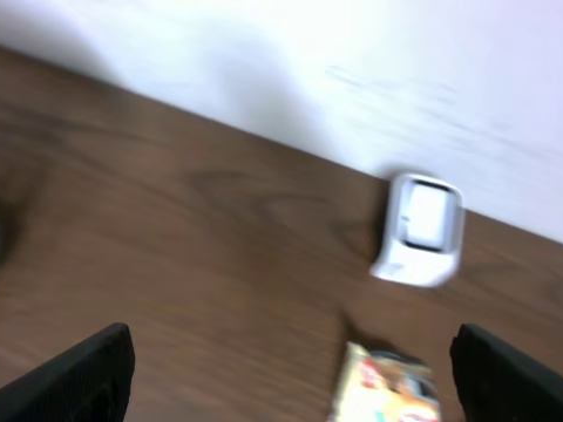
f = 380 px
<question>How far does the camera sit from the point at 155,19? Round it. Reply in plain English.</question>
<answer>Around 42 cm.</answer>
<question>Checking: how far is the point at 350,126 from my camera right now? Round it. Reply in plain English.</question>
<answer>Depth: 49 cm.</answer>
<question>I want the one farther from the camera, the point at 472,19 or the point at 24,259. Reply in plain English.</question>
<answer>The point at 24,259 is farther.</answer>
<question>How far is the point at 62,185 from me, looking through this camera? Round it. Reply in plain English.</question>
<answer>Depth: 45 cm.</answer>
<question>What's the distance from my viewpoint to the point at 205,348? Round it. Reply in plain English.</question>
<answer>Close to 41 cm.</answer>
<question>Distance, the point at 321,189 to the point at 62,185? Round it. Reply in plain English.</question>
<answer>It comes to 32 cm.</answer>
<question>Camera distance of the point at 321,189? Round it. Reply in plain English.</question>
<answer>Depth: 53 cm.</answer>
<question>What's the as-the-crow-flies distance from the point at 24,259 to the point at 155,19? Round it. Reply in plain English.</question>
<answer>Just about 30 cm.</answer>
